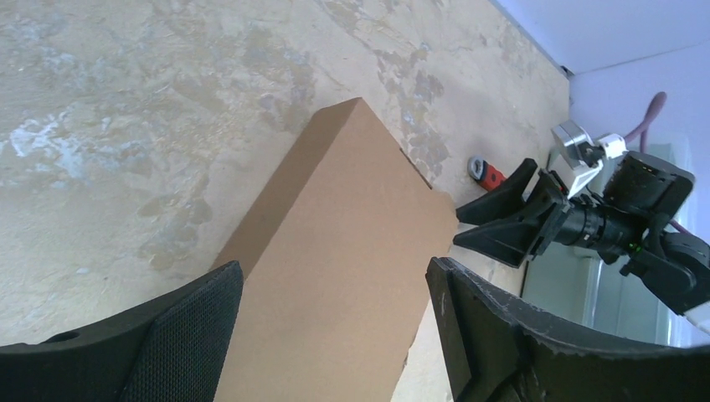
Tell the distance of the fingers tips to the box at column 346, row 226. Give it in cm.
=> approximately 13.4 cm
